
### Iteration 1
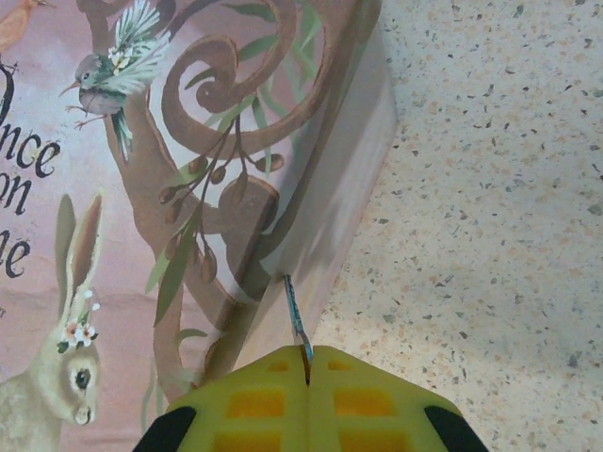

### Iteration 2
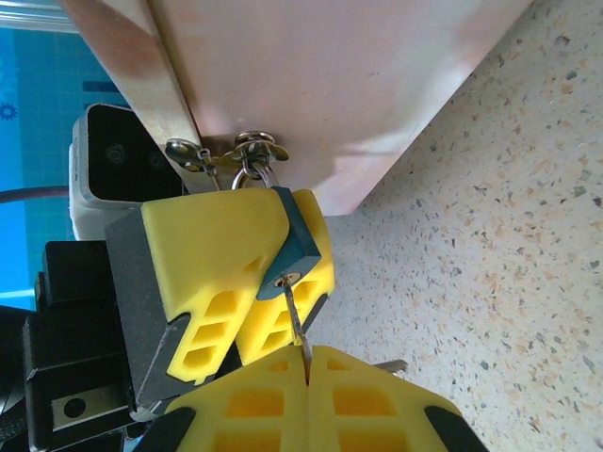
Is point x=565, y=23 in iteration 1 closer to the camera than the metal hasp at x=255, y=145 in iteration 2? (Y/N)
N
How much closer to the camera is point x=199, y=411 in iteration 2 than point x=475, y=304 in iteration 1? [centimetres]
7.3
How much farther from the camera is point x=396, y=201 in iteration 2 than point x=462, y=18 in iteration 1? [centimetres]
3.9
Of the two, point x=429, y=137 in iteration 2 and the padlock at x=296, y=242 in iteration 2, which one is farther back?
point x=429, y=137 in iteration 2
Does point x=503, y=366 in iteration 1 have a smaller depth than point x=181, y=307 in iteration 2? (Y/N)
N
